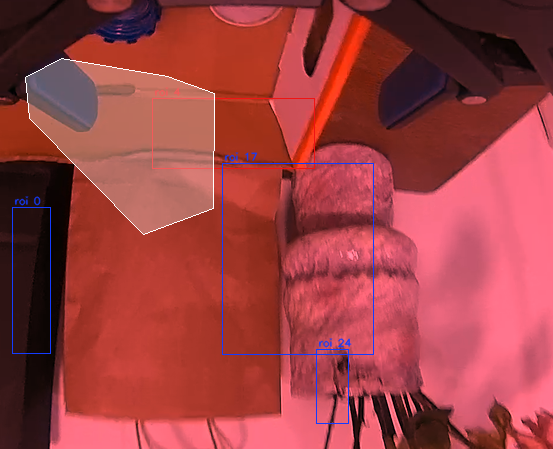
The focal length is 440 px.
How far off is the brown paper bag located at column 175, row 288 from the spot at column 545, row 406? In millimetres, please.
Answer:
About 552 mm.
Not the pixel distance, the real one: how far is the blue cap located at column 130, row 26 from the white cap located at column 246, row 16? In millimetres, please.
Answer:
About 74 mm.
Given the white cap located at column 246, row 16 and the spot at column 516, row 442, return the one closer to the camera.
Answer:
The white cap located at column 246, row 16.
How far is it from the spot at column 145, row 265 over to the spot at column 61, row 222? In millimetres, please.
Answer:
About 96 mm.
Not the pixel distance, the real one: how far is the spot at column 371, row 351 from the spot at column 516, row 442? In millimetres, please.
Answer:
About 158 mm.
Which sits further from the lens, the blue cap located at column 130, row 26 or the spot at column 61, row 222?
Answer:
The spot at column 61, row 222.
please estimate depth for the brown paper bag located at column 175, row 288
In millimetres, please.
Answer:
About 384 mm.
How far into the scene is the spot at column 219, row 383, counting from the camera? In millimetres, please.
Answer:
About 382 mm.
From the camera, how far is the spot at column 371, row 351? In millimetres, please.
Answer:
About 349 mm.
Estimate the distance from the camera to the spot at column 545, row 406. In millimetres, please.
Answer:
About 525 mm.
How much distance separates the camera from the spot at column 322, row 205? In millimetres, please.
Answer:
About 423 mm.
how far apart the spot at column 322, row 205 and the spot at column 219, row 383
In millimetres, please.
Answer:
About 192 mm.
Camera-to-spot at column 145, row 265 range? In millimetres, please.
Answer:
About 379 mm.
